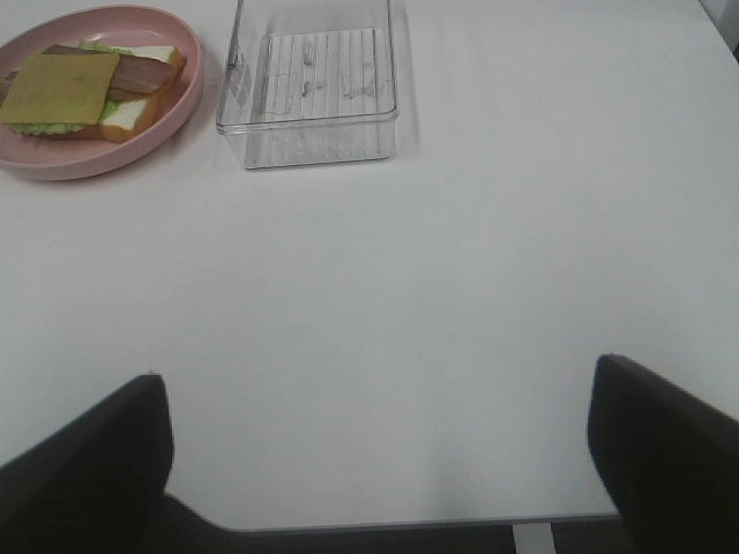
pixel 719,308 camera distance: 34.8 centimetres.
pixel 327,24 camera distance: 54.8 centimetres.
depth to pixel 467,365: 34.1 centimetres.
3D distance between pixel 477,69 and pixel 327,24: 15.6 centimetres.
pixel 300,272 or pixel 643,521 in front: Pixel 643,521.
pixel 719,308 ↔ pixel 643,521 distance: 29.5 centimetres.
Euclidean distance pixel 300,272 to pixel 467,365: 12.6 centimetres.
range to pixel 477,69: 48.8 centimetres.
